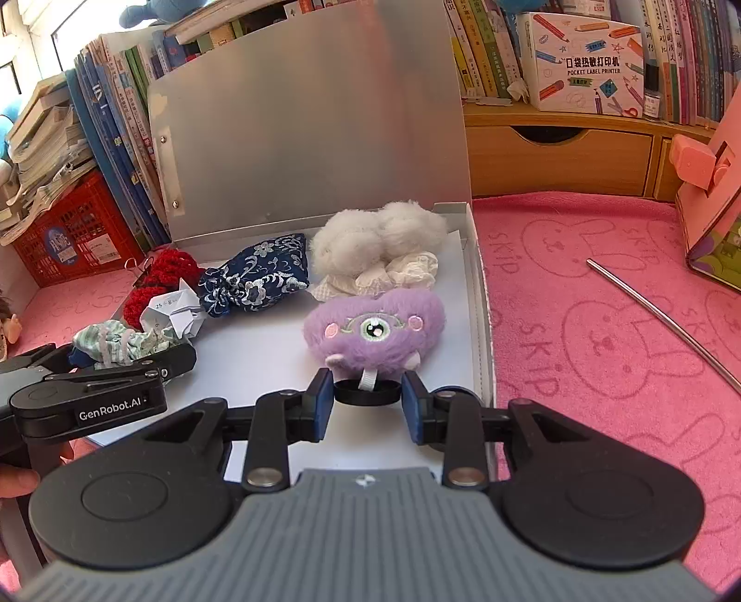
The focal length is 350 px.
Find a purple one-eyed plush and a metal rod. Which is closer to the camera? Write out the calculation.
Purple one-eyed plush: pixel (387, 333), depth ≈ 17.3 cm
Metal rod: pixel (593, 264), depth ≈ 21.9 cm
Comparison: 17.3 < 21.9
Closer: purple one-eyed plush
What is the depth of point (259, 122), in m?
0.28
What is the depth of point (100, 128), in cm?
27.5
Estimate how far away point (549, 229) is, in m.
0.26
